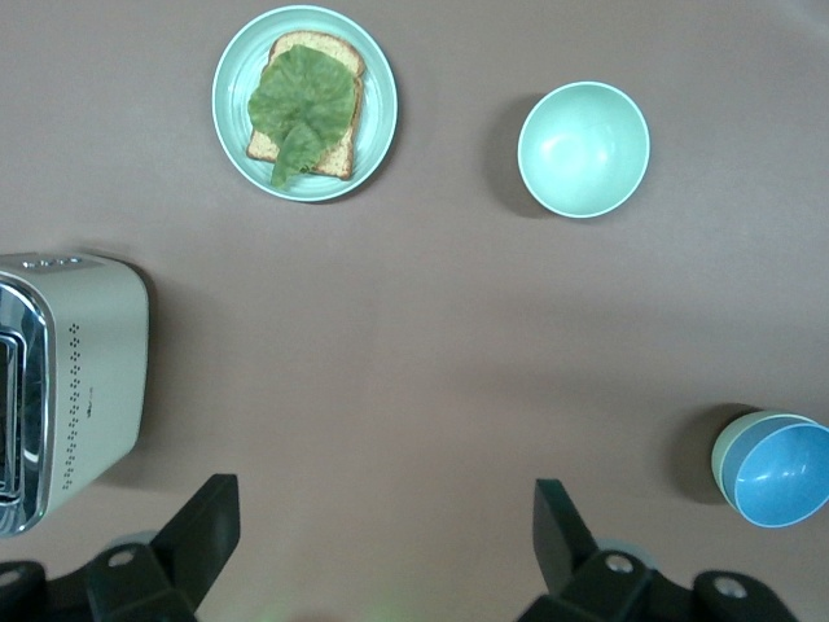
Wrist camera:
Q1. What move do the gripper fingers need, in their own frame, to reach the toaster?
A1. 12.1 inches left, 1.7 inches up, 11.7 inches forward.

